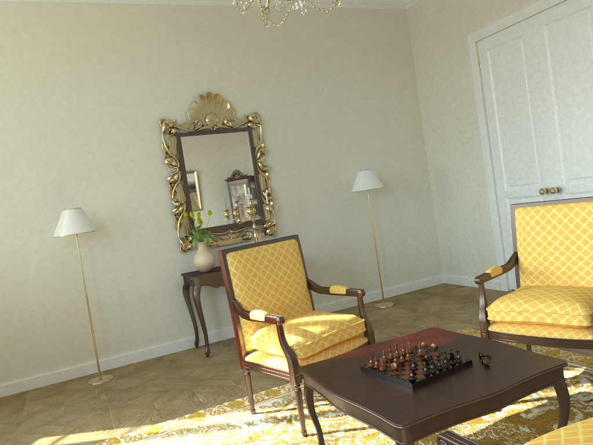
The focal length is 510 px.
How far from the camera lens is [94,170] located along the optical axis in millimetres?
4902

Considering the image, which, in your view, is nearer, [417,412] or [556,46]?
[417,412]

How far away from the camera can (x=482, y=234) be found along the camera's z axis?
587 cm

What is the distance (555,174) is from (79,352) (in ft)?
15.8

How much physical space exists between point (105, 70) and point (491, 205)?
4247 millimetres

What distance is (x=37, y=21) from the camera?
15.5ft

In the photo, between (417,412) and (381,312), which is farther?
(381,312)

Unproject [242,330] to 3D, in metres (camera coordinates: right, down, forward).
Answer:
(-0.35, 0.69, 3.30)

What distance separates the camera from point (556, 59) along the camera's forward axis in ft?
15.5

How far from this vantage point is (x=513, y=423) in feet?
8.88

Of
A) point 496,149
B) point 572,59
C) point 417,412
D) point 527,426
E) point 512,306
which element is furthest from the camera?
point 496,149

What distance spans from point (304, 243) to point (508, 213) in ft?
7.29

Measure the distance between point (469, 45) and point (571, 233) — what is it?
10.2 ft

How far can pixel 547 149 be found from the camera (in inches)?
194

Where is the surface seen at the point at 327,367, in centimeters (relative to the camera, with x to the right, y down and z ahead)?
(15, 72, 255)

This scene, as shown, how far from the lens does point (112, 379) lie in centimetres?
456

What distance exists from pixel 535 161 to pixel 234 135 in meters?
3.06

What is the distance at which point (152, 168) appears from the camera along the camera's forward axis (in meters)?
5.13

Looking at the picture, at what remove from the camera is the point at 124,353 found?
4.98 m

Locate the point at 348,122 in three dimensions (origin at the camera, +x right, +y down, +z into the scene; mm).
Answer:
(619, -1181, 6070)

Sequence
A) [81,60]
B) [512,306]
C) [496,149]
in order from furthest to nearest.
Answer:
1. [496,149]
2. [81,60]
3. [512,306]

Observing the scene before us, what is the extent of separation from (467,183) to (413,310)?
1.67 m

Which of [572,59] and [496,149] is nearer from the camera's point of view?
[572,59]
